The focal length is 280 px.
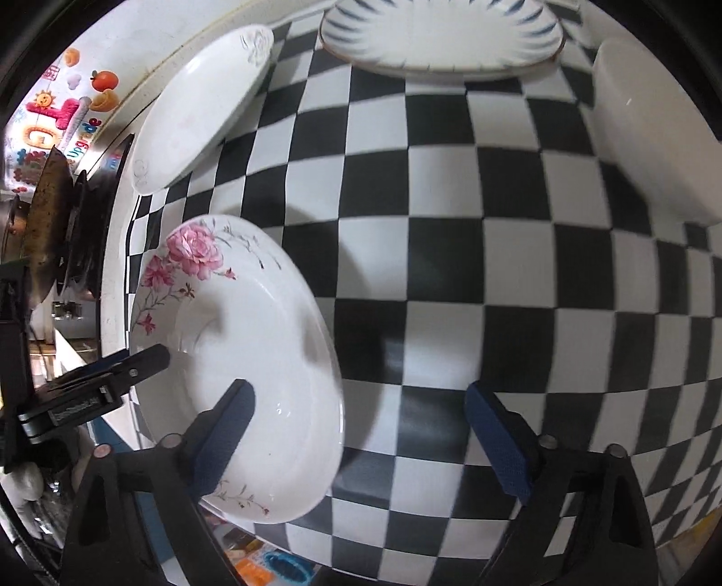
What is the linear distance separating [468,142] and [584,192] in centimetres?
7.8

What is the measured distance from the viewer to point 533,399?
0.416 ft

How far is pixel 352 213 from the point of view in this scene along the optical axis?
0.159 meters

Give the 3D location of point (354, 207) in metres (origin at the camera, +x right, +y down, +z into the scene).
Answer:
(-0.004, -0.059, 0.159)

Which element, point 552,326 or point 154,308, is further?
point 154,308

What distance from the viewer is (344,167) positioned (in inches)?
6.32

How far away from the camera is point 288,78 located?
0.179 meters

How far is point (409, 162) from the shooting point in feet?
0.487

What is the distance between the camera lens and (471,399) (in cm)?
10.7

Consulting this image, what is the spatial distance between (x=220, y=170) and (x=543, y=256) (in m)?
0.245

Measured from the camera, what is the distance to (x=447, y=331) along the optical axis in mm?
143

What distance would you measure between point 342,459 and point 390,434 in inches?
1.54

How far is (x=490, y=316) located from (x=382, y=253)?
6.9 cm

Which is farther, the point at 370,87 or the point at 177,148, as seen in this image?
the point at 177,148

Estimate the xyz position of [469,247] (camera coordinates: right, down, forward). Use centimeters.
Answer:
(5.7, -3.1, 13.9)

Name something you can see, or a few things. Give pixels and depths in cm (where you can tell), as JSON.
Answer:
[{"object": "black-and-white checkered cloth", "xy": [451, 225], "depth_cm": 14.2}, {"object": "blue-striped plate", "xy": [442, 36]}, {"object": "hob", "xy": [104, 208]}, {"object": "plain white plate", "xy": [199, 107], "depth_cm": 21.8}]

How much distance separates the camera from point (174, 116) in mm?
235

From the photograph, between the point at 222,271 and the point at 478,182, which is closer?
the point at 478,182
